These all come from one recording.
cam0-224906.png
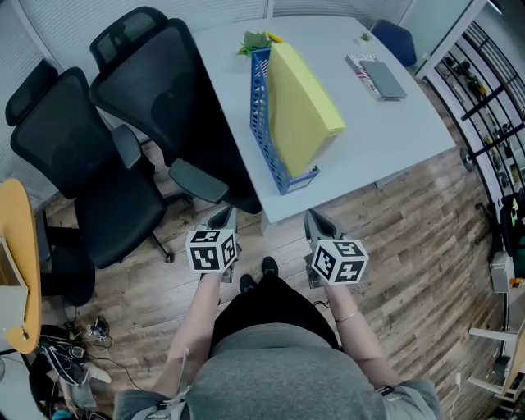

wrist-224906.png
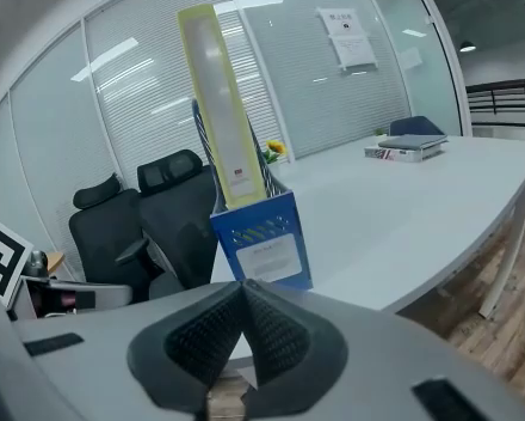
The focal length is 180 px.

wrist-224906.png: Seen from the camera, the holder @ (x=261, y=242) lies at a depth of 178 millimeters.
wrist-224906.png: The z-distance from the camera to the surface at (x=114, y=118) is 803 millimeters.
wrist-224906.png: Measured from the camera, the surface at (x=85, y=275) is 748 millimeters away.
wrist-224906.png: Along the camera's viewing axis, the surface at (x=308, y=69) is 903 millimeters out.
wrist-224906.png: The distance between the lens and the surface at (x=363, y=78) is 964 millimeters.
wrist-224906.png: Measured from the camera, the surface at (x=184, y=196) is 825 millimeters away.
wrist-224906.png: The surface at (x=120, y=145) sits 865 millimeters from the camera.
